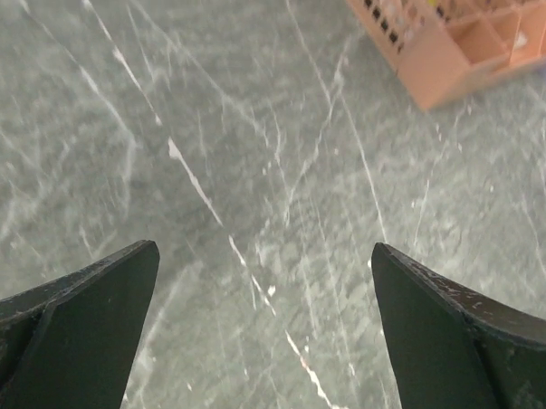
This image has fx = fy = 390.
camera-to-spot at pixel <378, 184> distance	44 cm.
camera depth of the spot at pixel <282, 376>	34 cm.
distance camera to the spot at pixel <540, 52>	58 cm.
